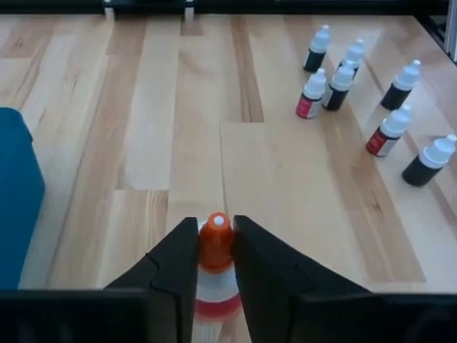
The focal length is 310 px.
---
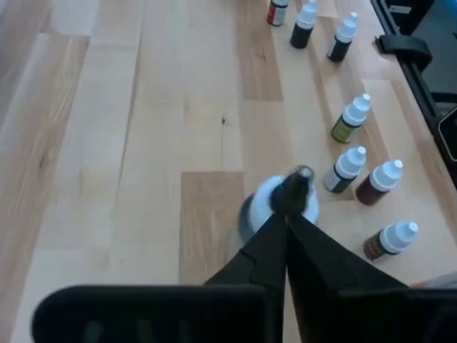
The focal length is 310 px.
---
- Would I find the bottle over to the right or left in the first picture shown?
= right
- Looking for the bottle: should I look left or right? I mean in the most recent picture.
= right
